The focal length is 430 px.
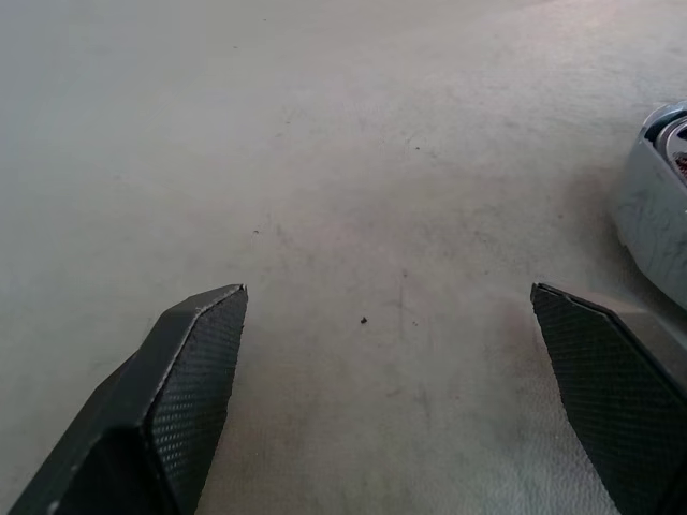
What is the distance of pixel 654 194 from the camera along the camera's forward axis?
10.2 cm

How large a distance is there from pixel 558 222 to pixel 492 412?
66 millimetres

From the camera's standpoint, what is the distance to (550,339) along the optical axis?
0.090 metres

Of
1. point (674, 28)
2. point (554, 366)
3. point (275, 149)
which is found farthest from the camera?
point (674, 28)

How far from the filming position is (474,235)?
119mm

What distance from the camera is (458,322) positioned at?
3.89 inches

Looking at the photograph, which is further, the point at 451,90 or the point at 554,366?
the point at 451,90

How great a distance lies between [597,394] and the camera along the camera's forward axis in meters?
0.075

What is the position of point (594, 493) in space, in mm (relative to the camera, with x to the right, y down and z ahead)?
(42, 40, 70)

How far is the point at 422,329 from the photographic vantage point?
0.098 m

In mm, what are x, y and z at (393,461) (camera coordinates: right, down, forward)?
(9, 38, 78)

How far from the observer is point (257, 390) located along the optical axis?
0.085m

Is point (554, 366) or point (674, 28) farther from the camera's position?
point (674, 28)

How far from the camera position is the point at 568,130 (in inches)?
6.21

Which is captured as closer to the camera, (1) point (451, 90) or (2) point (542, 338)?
(2) point (542, 338)

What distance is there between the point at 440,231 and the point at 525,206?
0.098ft

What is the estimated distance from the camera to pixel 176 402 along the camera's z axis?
65 mm

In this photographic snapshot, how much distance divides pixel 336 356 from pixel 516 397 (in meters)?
0.038

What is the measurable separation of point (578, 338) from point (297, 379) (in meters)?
0.056

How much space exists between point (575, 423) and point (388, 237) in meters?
0.063

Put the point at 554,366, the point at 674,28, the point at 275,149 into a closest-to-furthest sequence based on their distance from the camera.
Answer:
the point at 554,366
the point at 275,149
the point at 674,28

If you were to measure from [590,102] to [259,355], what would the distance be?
168 mm

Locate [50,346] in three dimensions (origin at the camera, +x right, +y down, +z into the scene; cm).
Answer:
(-6.5, 1.9, 9.3)
